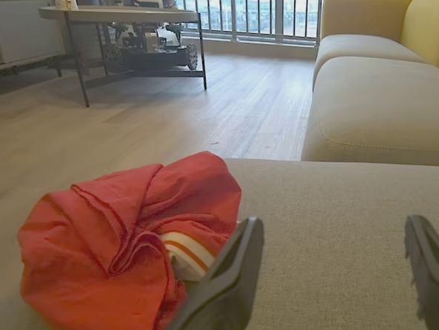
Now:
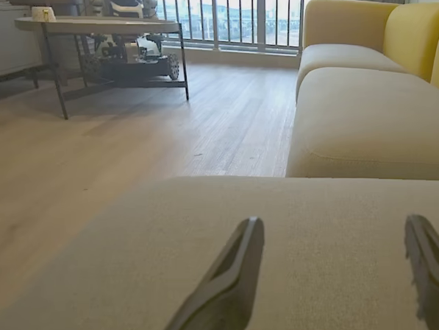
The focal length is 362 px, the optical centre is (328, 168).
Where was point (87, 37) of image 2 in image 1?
[109, 27]
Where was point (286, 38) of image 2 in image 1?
[304, 30]
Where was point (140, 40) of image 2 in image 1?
[160, 31]
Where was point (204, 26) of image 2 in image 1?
[223, 18]
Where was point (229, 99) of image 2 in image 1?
[246, 89]
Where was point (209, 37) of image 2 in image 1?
[228, 29]
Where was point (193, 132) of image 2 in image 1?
[210, 121]
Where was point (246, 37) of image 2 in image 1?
[264, 29]
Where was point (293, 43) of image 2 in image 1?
[311, 35]
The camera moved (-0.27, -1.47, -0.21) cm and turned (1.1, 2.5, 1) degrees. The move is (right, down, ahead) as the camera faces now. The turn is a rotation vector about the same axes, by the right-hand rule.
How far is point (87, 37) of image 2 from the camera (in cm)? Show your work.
Same point in image 1: (109, 27)
Lens distortion: too large to triangulate
Estimated depth ≈ 245.9 cm
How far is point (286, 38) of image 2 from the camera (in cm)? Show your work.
Same point in image 1: (304, 30)
Lens distortion: small
Without the rotation = (304, 30) rotated by (-1.1, -2.5, -1) degrees = (286, 38)
Disparity in x = 286 - 286 = 0 px, too small to triangulate
Estimated depth ≈ 370.7 cm
